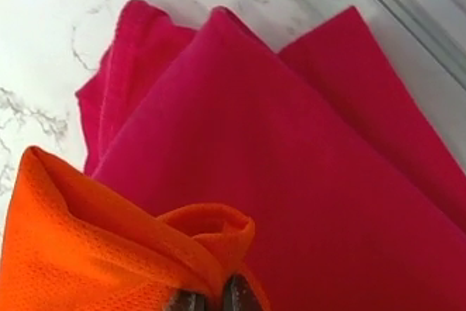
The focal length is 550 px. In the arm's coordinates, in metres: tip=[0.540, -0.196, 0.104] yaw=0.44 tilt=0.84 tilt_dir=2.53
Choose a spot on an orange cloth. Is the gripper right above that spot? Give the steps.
Orange cloth: pixel (92, 266)
Going straight down, the gripper lands at: (294, 244)
Error right in the picture: about -0.021 m
Error up in the picture: about 0.009 m (measured parallel to the ground, though from here the point appears below the landing spot)
Picture right, in the arm's axes = (cos(yaw), sin(yaw)) = (cos(0.44), sin(0.44)) = (0.905, 0.426)
Picture up, in the arm's axes = (-sin(yaw), cos(yaw)) = (-0.426, 0.905)
Move = error right * picture right + error up * picture up = -0.021 * (0.905, 0.426) + 0.009 * (-0.426, 0.905) = (-0.023, -0.001) m
Target = tip + move = (0.540, -0.196) + (-0.023, -0.001) = (0.517, -0.197) m
Length of the move = sqrt((-0.023)^2 + (-0.001)^2) = 0.023 m
Lined up (within 0.02 m)? 0.023 >= 0.02, so no
